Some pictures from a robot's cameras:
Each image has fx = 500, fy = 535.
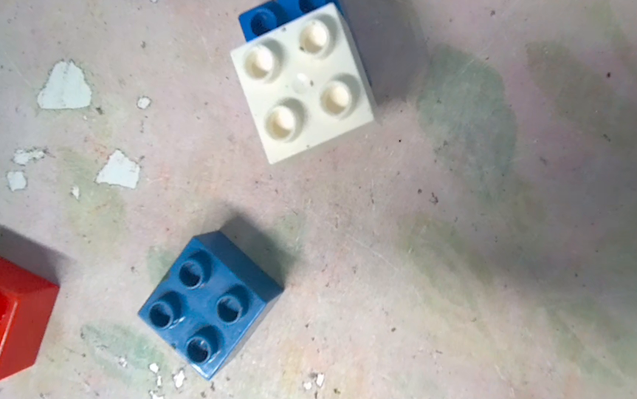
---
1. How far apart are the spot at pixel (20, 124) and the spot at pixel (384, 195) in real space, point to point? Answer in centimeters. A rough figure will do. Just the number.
14
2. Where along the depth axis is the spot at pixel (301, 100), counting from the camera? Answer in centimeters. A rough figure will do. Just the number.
14
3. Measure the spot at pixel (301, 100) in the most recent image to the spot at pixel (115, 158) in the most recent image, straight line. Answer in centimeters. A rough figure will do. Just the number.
9
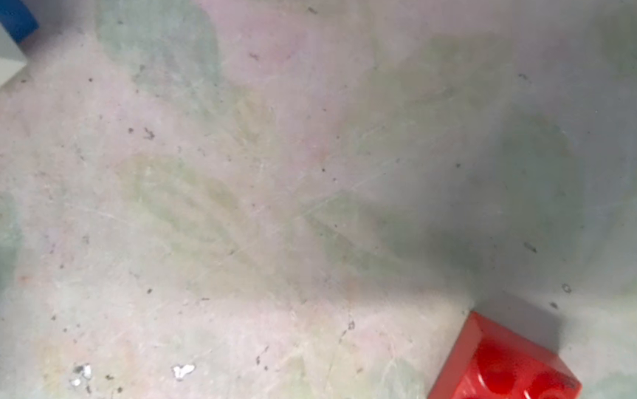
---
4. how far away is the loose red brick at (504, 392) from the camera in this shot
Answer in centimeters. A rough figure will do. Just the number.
13
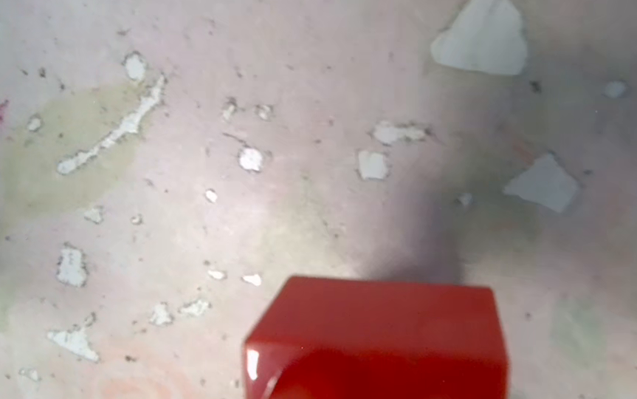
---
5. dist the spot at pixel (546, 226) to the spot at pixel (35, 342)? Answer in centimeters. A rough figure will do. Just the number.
15
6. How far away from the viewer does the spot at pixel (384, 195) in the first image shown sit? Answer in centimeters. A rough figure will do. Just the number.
17
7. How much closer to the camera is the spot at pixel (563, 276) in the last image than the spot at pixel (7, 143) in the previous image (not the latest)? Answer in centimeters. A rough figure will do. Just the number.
4
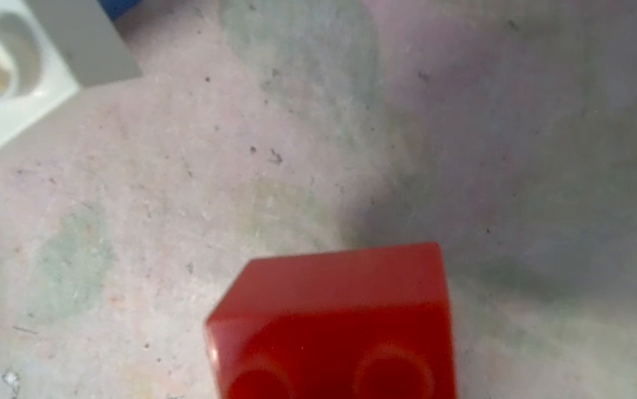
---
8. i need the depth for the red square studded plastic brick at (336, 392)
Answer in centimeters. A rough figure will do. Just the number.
6
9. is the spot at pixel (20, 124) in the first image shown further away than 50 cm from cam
No
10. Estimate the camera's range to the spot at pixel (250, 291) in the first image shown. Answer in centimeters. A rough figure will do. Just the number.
17
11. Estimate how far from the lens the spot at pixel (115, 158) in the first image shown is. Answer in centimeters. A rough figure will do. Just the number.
20
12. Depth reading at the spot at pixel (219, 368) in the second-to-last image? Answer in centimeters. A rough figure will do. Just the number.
15
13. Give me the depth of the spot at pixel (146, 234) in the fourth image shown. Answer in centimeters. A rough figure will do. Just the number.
13
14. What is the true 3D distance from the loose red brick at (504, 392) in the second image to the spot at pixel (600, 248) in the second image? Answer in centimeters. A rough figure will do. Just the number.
5
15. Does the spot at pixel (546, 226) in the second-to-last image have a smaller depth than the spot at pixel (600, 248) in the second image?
Yes
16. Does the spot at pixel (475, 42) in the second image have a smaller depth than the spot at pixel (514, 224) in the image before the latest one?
No
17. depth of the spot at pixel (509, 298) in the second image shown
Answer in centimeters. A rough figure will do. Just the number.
15
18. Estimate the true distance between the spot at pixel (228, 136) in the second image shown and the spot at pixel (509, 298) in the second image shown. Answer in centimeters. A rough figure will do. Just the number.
10
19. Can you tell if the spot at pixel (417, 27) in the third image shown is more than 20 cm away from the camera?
No
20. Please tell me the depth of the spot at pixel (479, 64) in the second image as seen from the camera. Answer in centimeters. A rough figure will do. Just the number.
14
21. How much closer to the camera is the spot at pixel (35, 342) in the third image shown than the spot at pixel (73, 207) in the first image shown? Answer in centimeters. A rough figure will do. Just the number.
4
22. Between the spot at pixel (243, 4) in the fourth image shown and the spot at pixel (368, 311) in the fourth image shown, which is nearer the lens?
spot at pixel (368, 311) in the fourth image shown
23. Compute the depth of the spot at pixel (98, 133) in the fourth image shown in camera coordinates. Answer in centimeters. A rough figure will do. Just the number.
13
